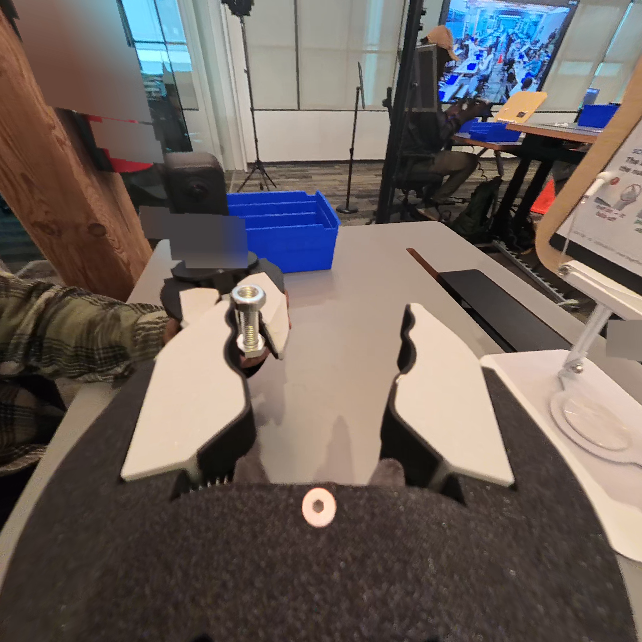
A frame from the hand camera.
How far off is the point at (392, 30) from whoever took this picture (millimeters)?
3878 mm

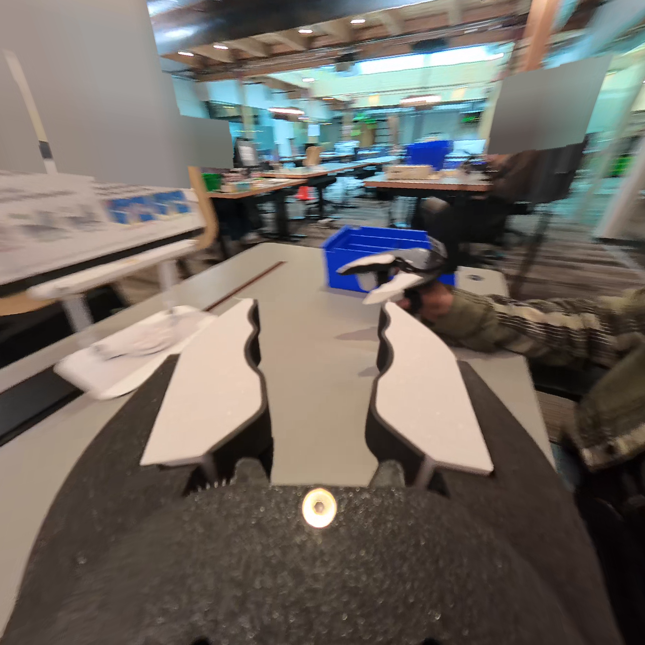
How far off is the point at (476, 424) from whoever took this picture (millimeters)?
70 mm

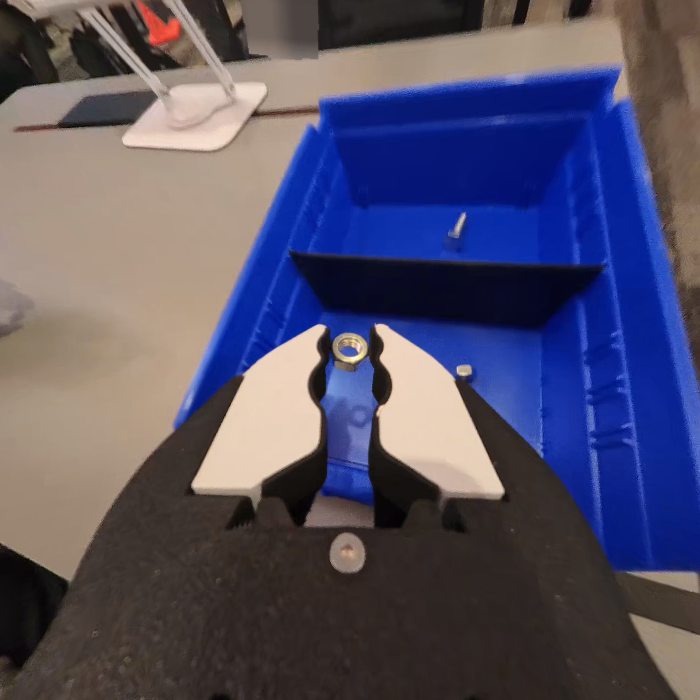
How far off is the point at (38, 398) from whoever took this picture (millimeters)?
304 mm

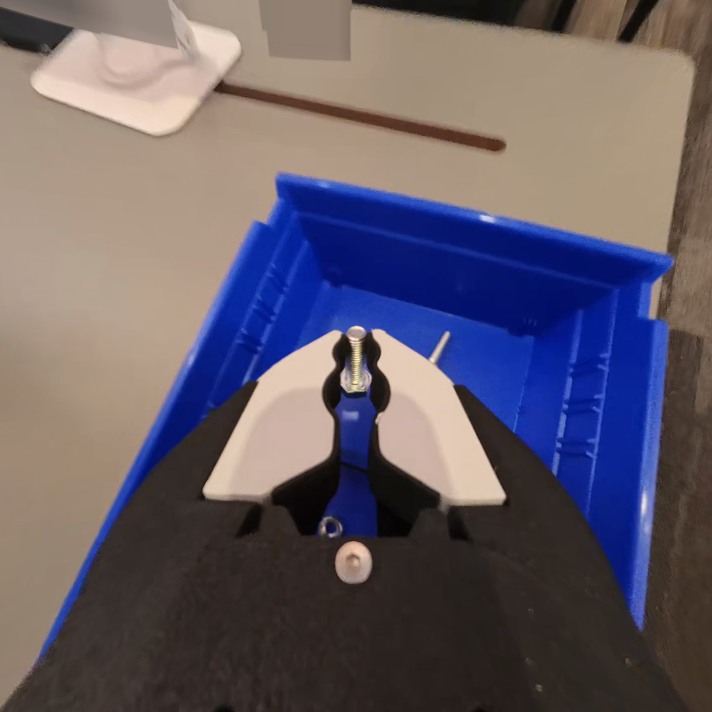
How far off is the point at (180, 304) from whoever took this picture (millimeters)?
275 mm

